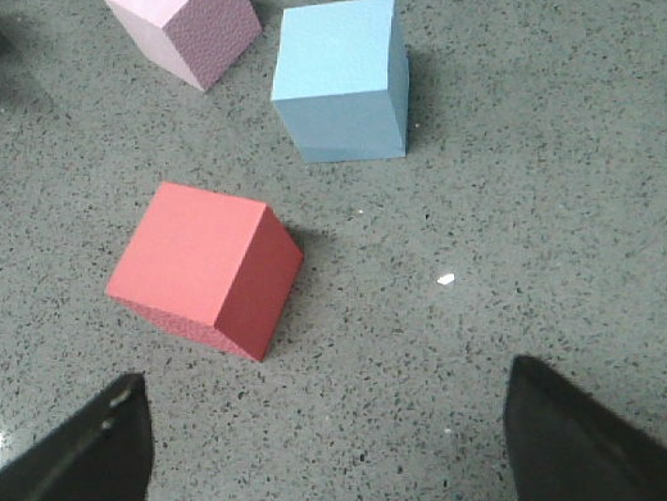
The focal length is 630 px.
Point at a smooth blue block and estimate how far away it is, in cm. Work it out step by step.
Position in the image: (341, 73)
Edge pixels: (335, 3), (344, 159)
Apparent size = sqrt((344 - 335)^2 + (159 - 3)^2) = 156 px
Real size: about 8.2 cm
Distance from the camera = focal length * real size / apparent size = 630 * 8.2 / 156 = 33.1 cm
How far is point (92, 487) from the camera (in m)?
0.091
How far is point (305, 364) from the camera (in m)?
0.315
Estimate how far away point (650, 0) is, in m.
0.357
